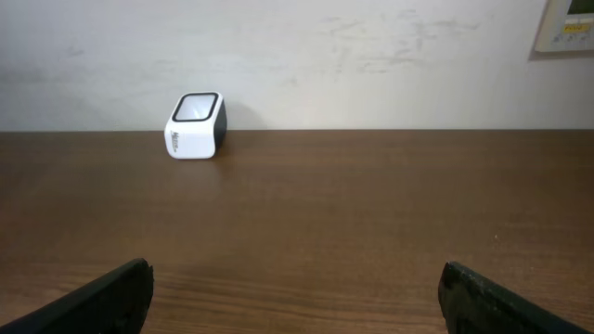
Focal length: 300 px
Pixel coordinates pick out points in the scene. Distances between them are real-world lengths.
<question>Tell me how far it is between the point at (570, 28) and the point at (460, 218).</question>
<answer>Approximately 394 millimeters.</answer>
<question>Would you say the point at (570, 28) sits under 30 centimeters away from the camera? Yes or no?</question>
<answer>No.</answer>
